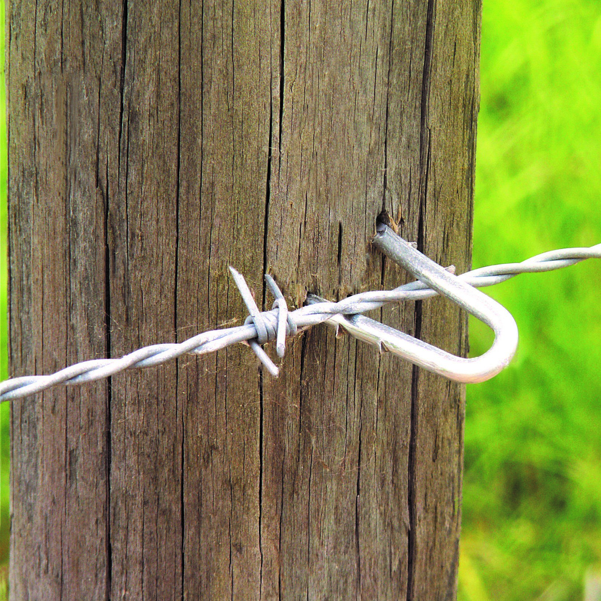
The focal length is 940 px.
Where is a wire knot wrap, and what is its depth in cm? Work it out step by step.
Pixel: (267, 319)
Edge pixels: (232, 267), (278, 374)
Size in the image = √((278 − 232)² + (374 − 267)²) = 116 px
True size ≈ 2.8 cm
Distance = focal length × true size ÷ size in the image = 940 × 2.8 ÷ 116 = 22.7 cm
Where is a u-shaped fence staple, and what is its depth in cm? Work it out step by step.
Pixel: (454, 294)
Edge pixels: (373, 244), (503, 367)
Size in the image = √((503 − 373)² + (367 − 244)²) = 179 px
True size ≈ 4.3 cm
Distance = focal length × true size ÷ size in the image = 940 × 4.3 ÷ 179 = 22.6 cm
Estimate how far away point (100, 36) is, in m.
0.23
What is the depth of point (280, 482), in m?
0.26
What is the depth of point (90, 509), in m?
0.25
